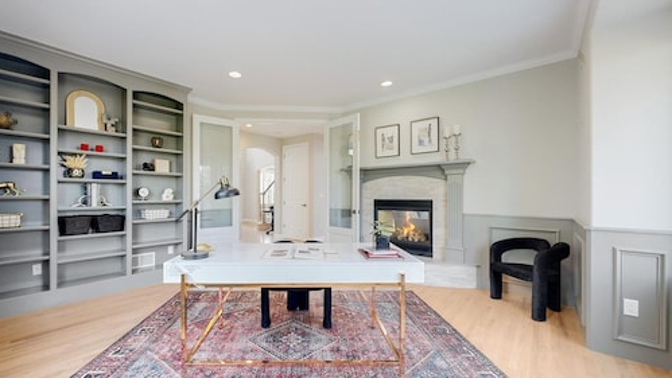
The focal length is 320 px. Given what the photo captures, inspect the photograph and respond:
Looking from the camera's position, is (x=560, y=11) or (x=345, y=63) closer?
(x=560, y=11)

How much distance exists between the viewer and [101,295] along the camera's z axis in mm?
3247

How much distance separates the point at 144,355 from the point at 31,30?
291 cm

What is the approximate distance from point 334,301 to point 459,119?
2.75 meters

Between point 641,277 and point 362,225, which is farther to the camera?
point 362,225

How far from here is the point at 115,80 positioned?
3439 mm

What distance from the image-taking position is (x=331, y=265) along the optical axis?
1.90m

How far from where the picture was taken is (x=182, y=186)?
4.19m

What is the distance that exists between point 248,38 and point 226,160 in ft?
7.73

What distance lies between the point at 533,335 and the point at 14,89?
526 centimetres

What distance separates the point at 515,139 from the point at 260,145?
5.42 metres

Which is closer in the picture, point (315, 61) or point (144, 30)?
point (144, 30)

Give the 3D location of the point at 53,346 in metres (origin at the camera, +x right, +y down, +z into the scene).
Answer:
(-2.10, 1.17, 2.15)

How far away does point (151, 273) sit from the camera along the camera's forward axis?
12.2 ft

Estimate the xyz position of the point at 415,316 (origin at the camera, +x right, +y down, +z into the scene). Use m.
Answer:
(0.72, 1.19, 3.04)

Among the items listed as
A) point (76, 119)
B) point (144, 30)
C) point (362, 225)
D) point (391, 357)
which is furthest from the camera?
point (362, 225)

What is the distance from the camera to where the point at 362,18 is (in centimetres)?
262

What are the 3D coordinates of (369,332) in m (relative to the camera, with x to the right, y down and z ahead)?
(0.26, 1.17, 2.61)

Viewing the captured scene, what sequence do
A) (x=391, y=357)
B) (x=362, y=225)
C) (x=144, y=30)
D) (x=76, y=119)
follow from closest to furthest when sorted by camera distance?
(x=391, y=357) < (x=144, y=30) < (x=76, y=119) < (x=362, y=225)

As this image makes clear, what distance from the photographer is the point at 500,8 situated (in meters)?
2.62

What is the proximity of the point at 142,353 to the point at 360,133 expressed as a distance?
13.2 ft

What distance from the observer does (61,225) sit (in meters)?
3.05

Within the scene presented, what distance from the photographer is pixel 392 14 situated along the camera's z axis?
8.50ft
